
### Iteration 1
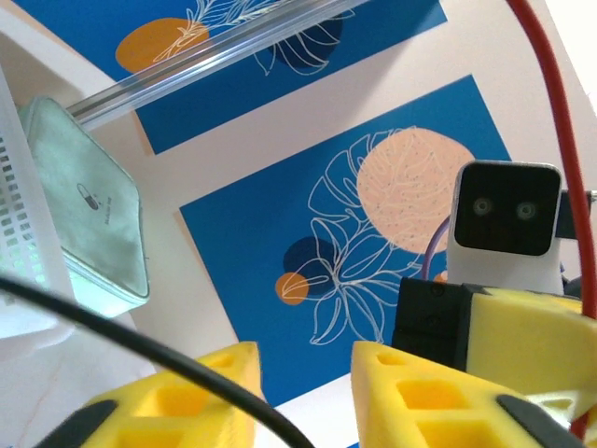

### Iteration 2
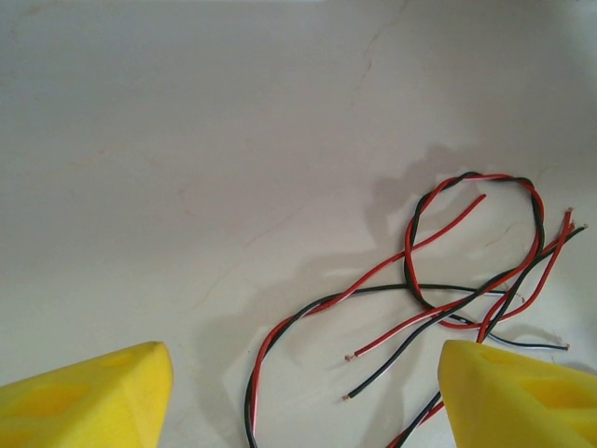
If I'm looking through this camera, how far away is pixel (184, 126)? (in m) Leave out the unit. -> 0.192
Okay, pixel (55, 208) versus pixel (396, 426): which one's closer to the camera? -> pixel (55, 208)
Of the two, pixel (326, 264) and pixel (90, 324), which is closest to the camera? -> pixel (90, 324)
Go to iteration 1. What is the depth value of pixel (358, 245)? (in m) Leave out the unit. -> 0.692
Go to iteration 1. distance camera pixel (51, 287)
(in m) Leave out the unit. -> 0.327
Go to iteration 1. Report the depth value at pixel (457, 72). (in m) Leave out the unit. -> 0.698
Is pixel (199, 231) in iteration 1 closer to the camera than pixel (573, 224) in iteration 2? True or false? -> False
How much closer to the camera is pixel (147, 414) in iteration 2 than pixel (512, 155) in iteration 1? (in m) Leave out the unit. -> 0.612
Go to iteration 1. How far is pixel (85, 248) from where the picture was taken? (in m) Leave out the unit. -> 0.417
